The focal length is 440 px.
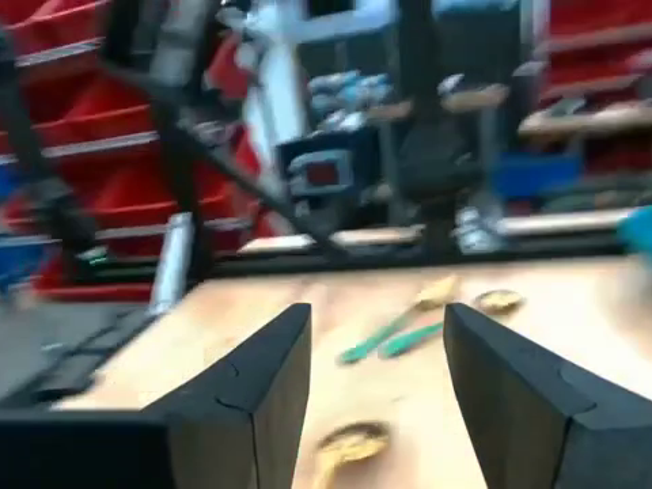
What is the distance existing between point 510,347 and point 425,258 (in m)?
0.513

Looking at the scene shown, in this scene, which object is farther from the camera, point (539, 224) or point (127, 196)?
point (127, 196)

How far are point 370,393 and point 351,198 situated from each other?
196.2 cm

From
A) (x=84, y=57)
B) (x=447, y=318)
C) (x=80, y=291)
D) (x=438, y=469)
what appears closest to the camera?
(x=447, y=318)

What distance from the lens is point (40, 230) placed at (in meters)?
0.680

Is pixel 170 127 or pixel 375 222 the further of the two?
pixel 375 222

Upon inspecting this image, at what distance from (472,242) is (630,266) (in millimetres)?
184

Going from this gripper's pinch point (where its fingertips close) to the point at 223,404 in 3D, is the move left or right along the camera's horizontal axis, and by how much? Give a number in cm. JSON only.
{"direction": "left", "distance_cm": 2.7}

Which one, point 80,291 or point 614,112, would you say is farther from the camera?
point 614,112

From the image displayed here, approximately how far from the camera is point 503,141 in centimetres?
268.3

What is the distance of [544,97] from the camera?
2673 mm

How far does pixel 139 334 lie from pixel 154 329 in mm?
18

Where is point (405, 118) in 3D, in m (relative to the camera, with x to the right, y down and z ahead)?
(0.097, -0.153, 0.533)

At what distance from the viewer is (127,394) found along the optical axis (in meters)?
0.421

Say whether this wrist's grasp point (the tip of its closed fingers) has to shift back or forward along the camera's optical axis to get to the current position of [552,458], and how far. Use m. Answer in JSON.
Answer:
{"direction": "back", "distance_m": 0.047}

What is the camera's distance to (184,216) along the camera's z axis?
635 millimetres

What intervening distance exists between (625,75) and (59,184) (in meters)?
2.985

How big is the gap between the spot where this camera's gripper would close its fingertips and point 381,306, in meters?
0.409

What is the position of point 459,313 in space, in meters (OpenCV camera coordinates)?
(0.030, 0.015, 0.098)

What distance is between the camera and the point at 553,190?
94.13 inches

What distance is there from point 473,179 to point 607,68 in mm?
2718

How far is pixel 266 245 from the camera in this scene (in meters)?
0.709

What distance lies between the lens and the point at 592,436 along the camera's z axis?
2.12 inches

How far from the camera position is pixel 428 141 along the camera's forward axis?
532 millimetres

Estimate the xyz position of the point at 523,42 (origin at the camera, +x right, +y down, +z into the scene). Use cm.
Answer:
(123.5, -126.0, 270.1)

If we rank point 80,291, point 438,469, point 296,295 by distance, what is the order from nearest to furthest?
point 438,469
point 296,295
point 80,291

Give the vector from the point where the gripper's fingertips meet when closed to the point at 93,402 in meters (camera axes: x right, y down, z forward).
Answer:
(-0.233, 0.130, 0.306)
